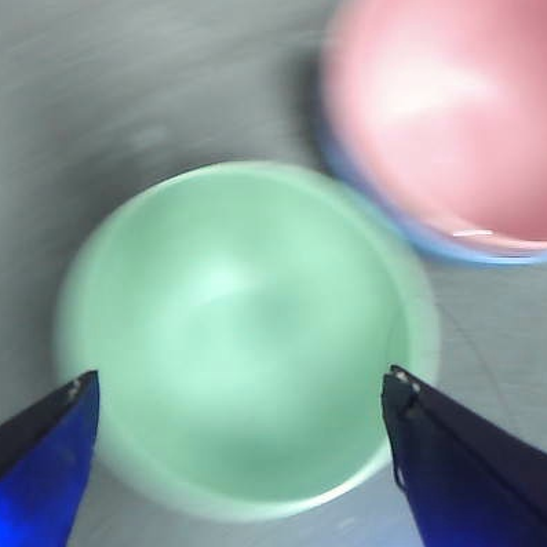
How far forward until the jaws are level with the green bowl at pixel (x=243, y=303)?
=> 7.9 inches.
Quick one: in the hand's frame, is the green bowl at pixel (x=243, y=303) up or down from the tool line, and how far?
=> 2.7 inches down.
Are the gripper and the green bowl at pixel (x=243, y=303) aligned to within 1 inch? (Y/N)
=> N.
